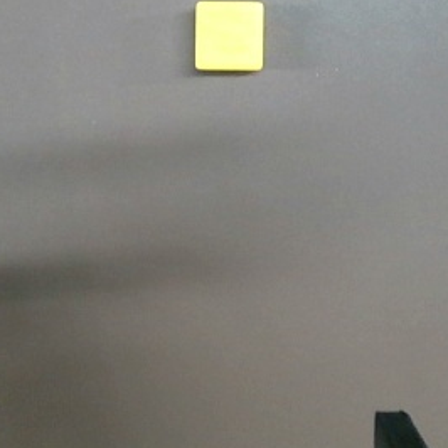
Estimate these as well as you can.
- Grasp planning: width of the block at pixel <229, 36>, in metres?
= 0.051
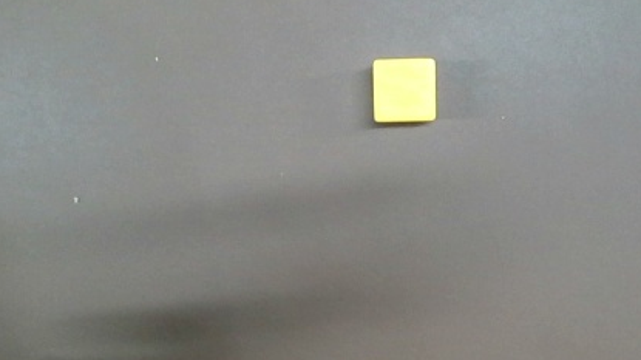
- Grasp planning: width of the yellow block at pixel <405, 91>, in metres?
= 0.054
